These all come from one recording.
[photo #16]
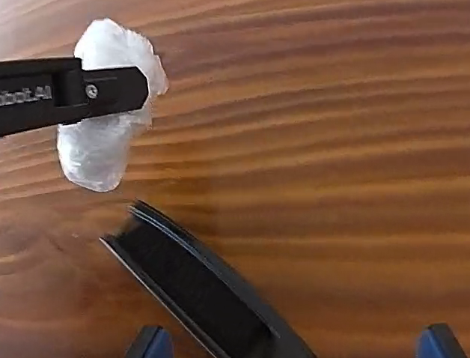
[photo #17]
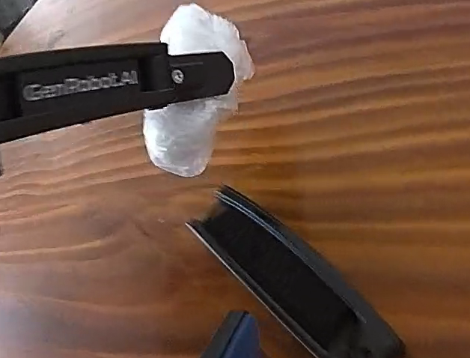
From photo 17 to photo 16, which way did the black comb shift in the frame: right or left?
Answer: Left
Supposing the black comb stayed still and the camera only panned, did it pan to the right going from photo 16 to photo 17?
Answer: No
